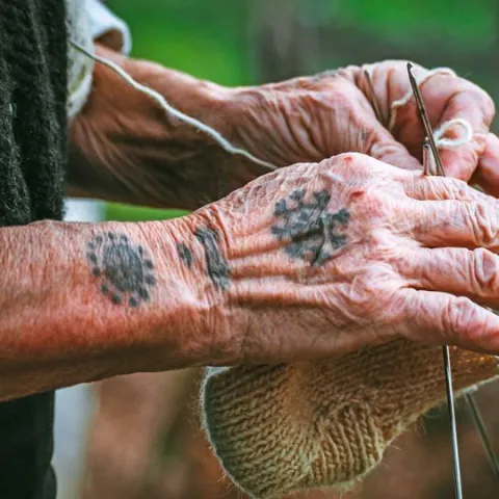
how much further is pixel (8, 422) than pixel (393, 316) from the cam
Answer: 114 mm
Distance of the metal knitting needle located at (425, 121) from camera < 200 mm? Write 1 for yes and 0 for no.
Answer: 0
I need to know: is pixel (1, 288) over 1100 mm from the camera? Write 1 for yes and 0 for no.
Answer: 0
I'd like the distance from the camera to pixel (323, 206).
Answer: 505 mm
Between pixel (8, 422) and the metal knitting needle located at (425, 121), how far is it?
Answer: 241 mm
Distance, pixel (323, 206) to pixel (393, 316)?
Answer: 55 mm
